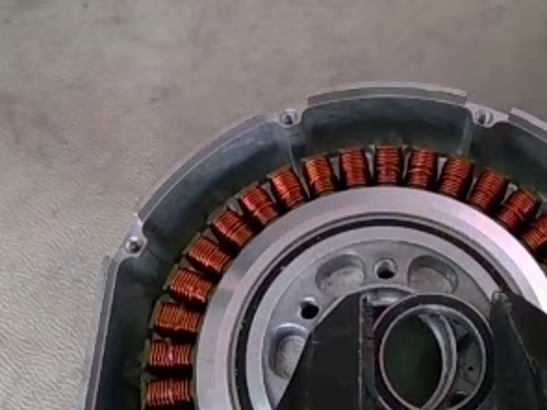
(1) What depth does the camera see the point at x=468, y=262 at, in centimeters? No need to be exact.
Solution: about 12 centimeters
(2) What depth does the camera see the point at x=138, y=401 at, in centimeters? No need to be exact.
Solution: about 12 centimeters
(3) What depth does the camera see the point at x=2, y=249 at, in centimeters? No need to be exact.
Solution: about 16 centimeters
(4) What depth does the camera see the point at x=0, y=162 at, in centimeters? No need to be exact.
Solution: about 17 centimeters
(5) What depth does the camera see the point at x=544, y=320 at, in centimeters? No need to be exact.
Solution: about 9 centimeters
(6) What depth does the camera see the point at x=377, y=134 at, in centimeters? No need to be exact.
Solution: about 14 centimeters
